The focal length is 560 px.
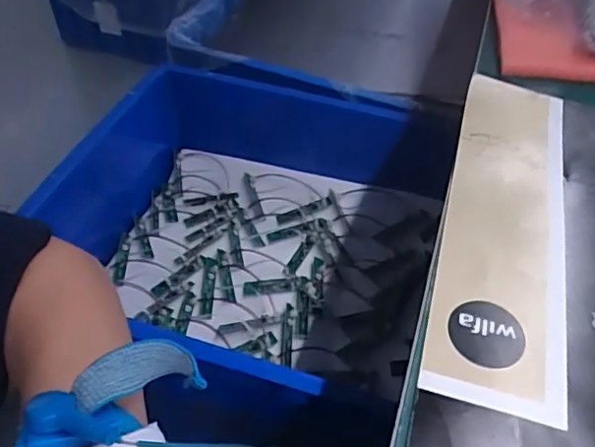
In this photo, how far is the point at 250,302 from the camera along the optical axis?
2.399ft

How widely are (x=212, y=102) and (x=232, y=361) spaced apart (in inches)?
17.94

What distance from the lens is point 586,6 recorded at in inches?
20.36

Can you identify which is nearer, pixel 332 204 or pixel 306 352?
pixel 306 352

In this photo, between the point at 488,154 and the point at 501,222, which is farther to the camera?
the point at 488,154

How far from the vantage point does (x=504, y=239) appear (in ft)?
1.215

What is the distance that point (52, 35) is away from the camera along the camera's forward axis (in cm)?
203.4

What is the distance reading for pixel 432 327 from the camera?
1.053 ft

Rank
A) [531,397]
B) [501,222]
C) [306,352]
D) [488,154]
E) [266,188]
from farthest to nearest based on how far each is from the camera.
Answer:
[266,188] > [306,352] > [488,154] > [501,222] > [531,397]

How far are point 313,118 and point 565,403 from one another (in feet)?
1.928

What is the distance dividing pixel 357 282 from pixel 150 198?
0.353m

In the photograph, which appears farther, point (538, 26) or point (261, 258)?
point (261, 258)

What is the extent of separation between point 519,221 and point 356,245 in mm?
407

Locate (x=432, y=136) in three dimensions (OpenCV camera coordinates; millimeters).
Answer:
(185, -120, 768)

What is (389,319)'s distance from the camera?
69.6 centimetres

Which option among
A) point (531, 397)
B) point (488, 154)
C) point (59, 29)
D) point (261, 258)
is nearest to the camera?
point (531, 397)

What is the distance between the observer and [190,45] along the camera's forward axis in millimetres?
859

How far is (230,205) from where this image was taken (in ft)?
2.771

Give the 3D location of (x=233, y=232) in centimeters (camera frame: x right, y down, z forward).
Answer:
(-9.1, 1.3, 81.0)

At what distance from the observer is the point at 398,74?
0.934m

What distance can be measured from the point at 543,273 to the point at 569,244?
0.033 meters

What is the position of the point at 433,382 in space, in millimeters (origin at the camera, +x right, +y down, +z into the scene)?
(72, 83, 300)

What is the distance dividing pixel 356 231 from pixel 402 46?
331 mm
